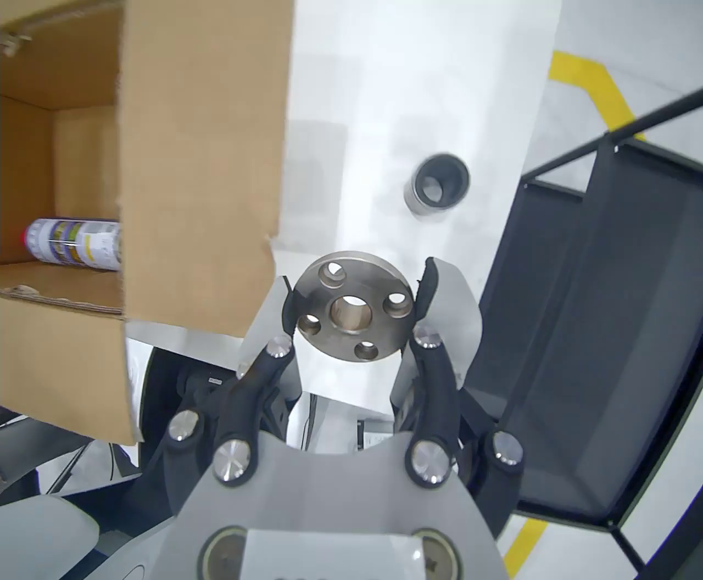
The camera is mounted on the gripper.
Prompt: does point (545,102) sit closer to the lens than the can at (73,241) does
Answer yes or no.
Response: No

Prompt: does point (564,505) sit closer to the lens than point (195,435) does
Answer yes or no.
Response: No

Prompt: does point (515,342) sit closer to the lens than point (364,283) does
Answer yes or no.
Response: No

Prompt: does point (581,152) sit closer to the lens than point (357,234) does
Answer yes or no.
Response: No

Prompt: how far apart point (195,435) and the can at (73,241)
Response: About 0.371 m

Prompt: Length of the straight line joining point (581,152) and point (515,342)?
Response: About 0.603 m

